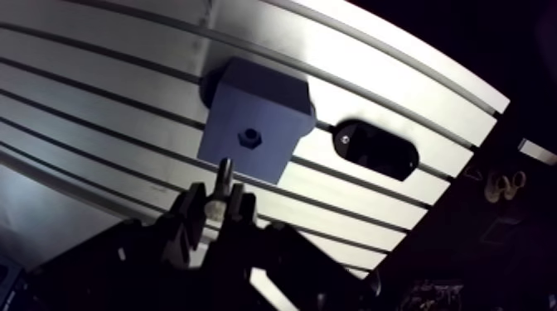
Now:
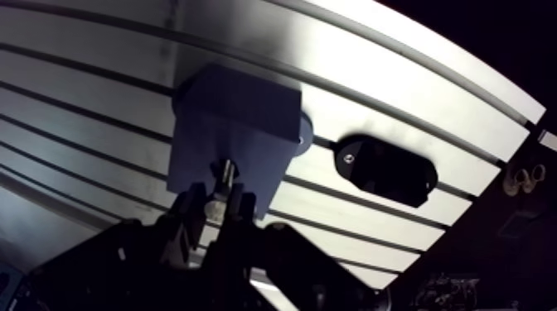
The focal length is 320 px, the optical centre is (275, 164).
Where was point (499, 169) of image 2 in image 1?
[472, 154]
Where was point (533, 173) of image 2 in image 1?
[513, 179]
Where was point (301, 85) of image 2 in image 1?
[307, 77]
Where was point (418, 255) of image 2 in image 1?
[404, 234]
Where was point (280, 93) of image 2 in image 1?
[291, 83]
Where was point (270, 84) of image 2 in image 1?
[284, 75]
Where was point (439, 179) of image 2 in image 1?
[421, 160]
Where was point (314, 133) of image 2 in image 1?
[317, 118]
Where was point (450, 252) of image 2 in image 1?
[433, 259]
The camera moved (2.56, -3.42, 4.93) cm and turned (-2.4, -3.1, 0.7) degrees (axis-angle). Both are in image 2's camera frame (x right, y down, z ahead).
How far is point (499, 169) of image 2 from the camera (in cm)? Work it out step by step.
In image 1: (472, 154)
Lens distortion: too large to triangulate
Depth ≈ 26.2 cm
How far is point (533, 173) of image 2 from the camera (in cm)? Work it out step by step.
In image 1: (513, 179)
Lens distortion: too large to triangulate
Depth ≈ 125.6 cm
